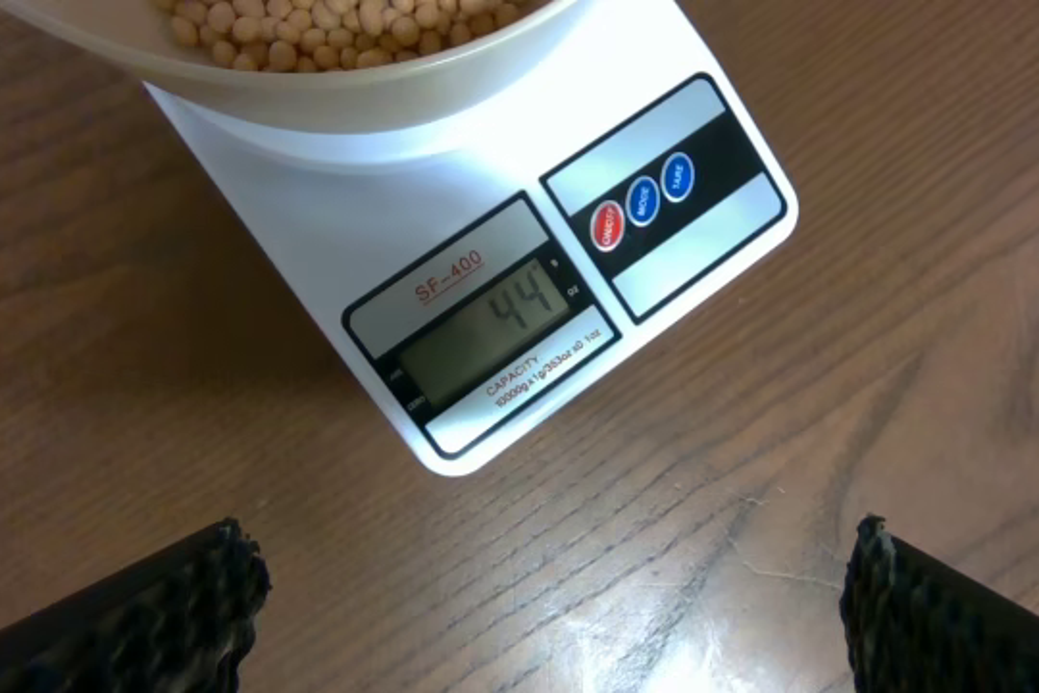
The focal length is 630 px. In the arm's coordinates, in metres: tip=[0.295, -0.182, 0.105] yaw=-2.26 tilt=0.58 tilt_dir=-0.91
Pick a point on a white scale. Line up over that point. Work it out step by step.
White scale: at (497, 241)
Where the gripper would land: (507, 488)
Error right in the image ≈ -0.005 m
Error up in the image ≈ 0.077 m
Image right, in the arm's axes = (cos(yaw), sin(yaw)) = (cos(-2.26), sin(-2.26)) = (-0.636, -0.772)
Image up, in the arm's axes = (-sin(yaw), cos(yaw)) = (0.772, -0.636)
Move = error right × image right + error up × image up = -0.005 × (-0.636, -0.772) + 0.077 × (0.772, -0.636) = (0.063, -0.045) m
Goal = tip + move = (0.295, -0.182) + (0.063, -0.045) = (0.358, -0.227) m
Length of the move = √(0.063² + (-0.045)²) = 0.077 m
Already lined up (within 0.02 m)? 0.077 ≥ 0.02, so no
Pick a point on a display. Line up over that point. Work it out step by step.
Display: at (466, 347)
Where the gripper would land: (507, 488)
Error right in the image ≈ -0.014 m
Error up in the image ≈ 0.044 m
Image right, in the arm's axes = (cos(yaw), sin(yaw)) = (cos(-2.26), sin(-2.26)) = (-0.636, -0.772)
Image up, in the arm's axes = (-sin(yaw), cos(yaw)) = (0.772, -0.636)
Move = error right × image right + error up × image up = -0.014 × (-0.636, -0.772) + 0.044 × (0.772, -0.636) = (0.043, -0.017) m
Goal = tip + move = (0.295, -0.182) + (0.043, -0.017) = (0.338, -0.199) m
Length of the move = √(0.043² + (-0.017)²) = 0.046 m
Already lined up (within 0.02 m)? 0.046 ≥ 0.02, so no
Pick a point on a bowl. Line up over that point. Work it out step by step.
Bowl: at (393, 97)
Where the gripper would land: (507, 488)
Error right in the image ≈ -0.029 m
Error up in the image ≈ 0.084 m
Image right, in the arm's axes = (cos(yaw), sin(yaw)) = (cos(-2.26), sin(-2.26)) = (-0.636, -0.772)
Image up, in the arm's axes = (-sin(yaw), cos(yaw)) = (0.772, -0.636)
Move = error right × image right + error up × image up = -0.029 × (-0.636, -0.772) + 0.084 × (0.772, -0.636) = (0.083, -0.031) m
Goal = tip + move = (0.295, -0.182) + (0.083, -0.031) = (0.378, -0.213) m
Length of the move = √(0.083² + (-0.031)²) = 0.089 m
Already lined up (within 0.02 m)? 0.089 ≥ 0.02, so no
